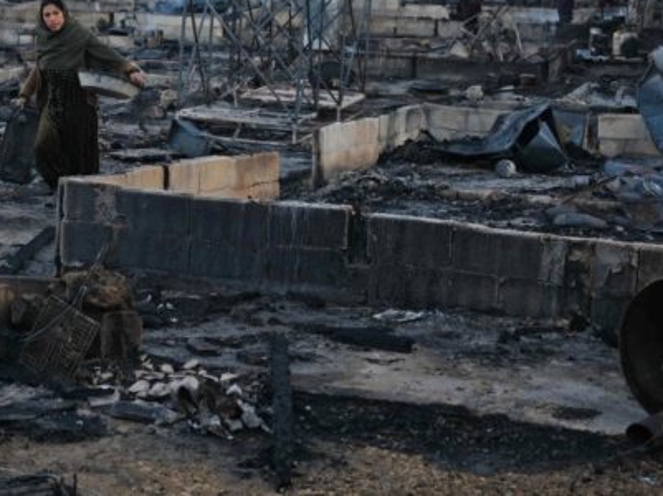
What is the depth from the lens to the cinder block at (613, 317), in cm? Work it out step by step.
Edges: (625, 295), (610, 346)
Actual size parallel to the image plane ≈ 24.9 cm
Apparent size = √((625 - 610)² + (346 - 295)²) = 53 px
Focal length ≈ 1520 px
Distance = focal length · actual size / apparent size = 1520 · 24.9 / 53 = 714.1 cm
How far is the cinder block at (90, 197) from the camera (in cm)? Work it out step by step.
Edges: (57, 199), (116, 199)
Actual size parallel to the image plane ≈ 31.9 cm
Apparent size = 116 - 57 = 59 px
Distance = focal length · actual size / apparent size = 1520 · 31.9 / 59 = 821.8 cm
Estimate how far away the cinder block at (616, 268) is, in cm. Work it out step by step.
Edges: (613, 241), (613, 294)
Actual size parallel to the image plane ≈ 24.7 cm
Apparent size = 294 - 241 = 53 px
Distance = focal length · actual size / apparent size = 1520 · 24.7 / 53 = 708.4 cm
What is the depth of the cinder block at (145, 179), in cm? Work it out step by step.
Edges: (124, 175), (165, 175)
Actual size parallel to the image plane ≈ 24.2 cm
Apparent size = 165 - 124 = 41 px
Distance = focal length · actual size / apparent size = 1520 · 24.2 / 41 = 897.2 cm
